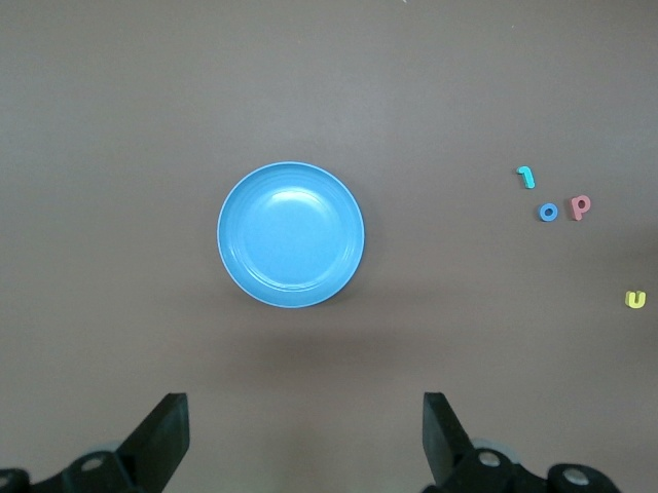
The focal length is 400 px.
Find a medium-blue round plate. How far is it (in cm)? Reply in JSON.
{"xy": [291, 233], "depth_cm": 55.3}
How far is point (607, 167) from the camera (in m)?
0.548
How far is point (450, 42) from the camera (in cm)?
52.5
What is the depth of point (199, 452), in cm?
60.4
